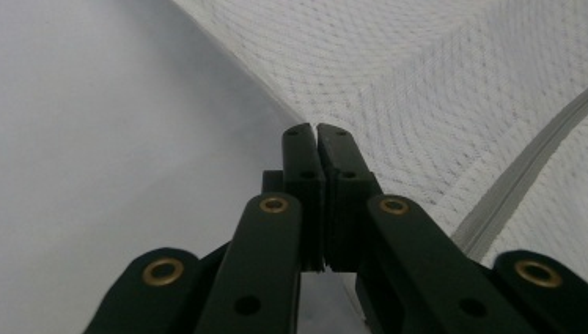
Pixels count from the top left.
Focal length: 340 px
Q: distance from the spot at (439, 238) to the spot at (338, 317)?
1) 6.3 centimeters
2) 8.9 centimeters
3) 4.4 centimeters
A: 1) 6.3 centimeters
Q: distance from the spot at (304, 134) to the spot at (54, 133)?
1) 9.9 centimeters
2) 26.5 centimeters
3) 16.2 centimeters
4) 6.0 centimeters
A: 1) 9.9 centimeters
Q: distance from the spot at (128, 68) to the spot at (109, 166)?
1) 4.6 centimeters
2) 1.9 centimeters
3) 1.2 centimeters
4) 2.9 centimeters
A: 1) 4.6 centimeters
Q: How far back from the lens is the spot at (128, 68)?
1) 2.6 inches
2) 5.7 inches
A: 2) 5.7 inches
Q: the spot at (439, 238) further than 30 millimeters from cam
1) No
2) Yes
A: 2) Yes
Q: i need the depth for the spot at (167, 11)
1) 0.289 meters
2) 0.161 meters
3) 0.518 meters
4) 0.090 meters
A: 2) 0.161 meters
